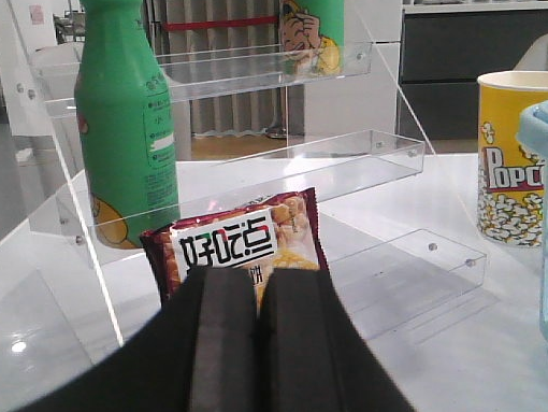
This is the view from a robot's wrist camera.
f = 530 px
- Tell me how far into the scene the point at (502,100) sits, measured from the camera. Measure in centimeters.
= 54.1
- Work out how far the point at (312,358) is from the camera's viewpoint. Measure in centimeters.
= 8.3
- Tell me the distance from the viewpoint to the point at (109,192). Measure in centimeters.
= 36.6
- Give me the range from the camera to the point at (147,105). Measure in centimeters.
= 35.1
